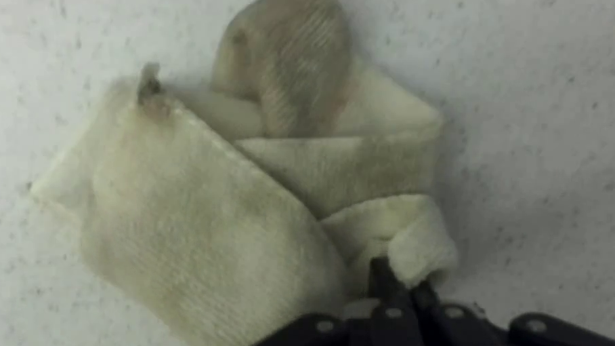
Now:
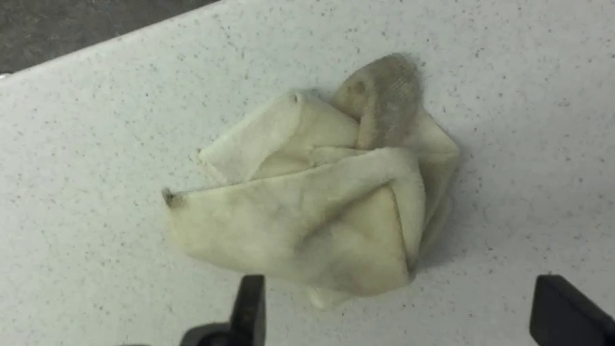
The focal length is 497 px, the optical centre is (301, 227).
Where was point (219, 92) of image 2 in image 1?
[44, 80]
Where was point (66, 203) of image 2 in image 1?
out of view
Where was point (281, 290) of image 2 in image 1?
out of view
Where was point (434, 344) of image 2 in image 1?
out of view
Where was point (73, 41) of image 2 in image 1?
out of view
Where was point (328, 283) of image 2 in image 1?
out of view
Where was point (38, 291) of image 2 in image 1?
out of view
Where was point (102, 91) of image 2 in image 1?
out of view
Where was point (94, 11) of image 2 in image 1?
out of view
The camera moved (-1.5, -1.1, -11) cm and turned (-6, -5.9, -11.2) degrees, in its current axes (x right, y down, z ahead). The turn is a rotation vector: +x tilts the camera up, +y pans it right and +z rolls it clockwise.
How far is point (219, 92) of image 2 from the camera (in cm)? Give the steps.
Same point in image 1: (44, 80)
Lens distortion: small
With the camera's turn undone = (44, 80) rotated by (6, 5.9, 11.2) degrees = (134, -13)
Shift in y = -13 − 92 = -105 px
Pixels from centre = -13 − 227 = -240 px
Depth = (focal length × move down − pixels from centre × move ahead) / shift = (497 × (-1.1) − (-240) × (-11)) / (-105) = (-546.7 − 2640) / (-105) = -3186.7 / (-105) = 30.3 cm
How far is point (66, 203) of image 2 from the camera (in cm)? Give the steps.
Same point in image 1: out of view, so can't triangulate
Estimated depth ≈ 33.1 cm
